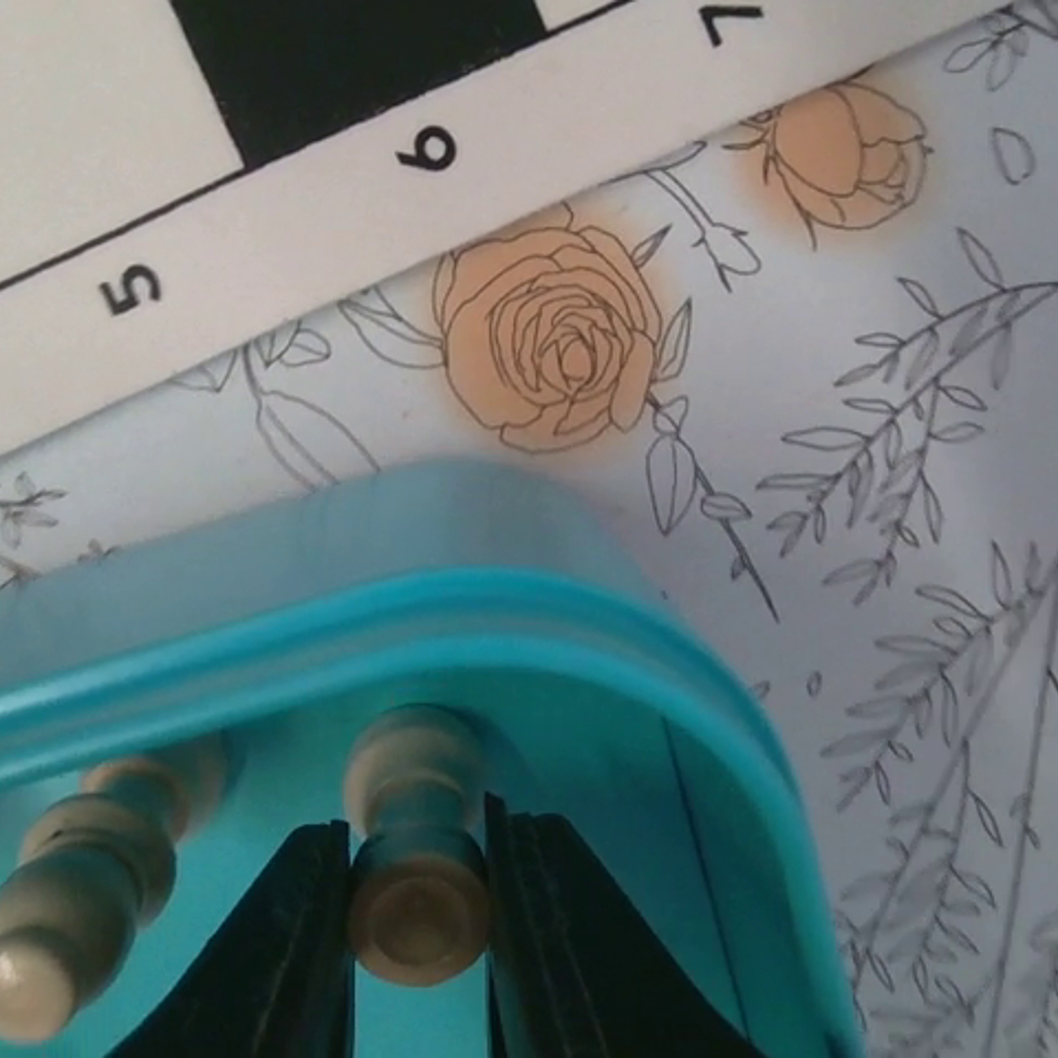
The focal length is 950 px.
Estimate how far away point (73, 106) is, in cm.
10.5
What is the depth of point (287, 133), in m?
0.106
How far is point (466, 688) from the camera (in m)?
0.113
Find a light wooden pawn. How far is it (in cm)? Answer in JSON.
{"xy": [415, 761], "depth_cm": 10.1}
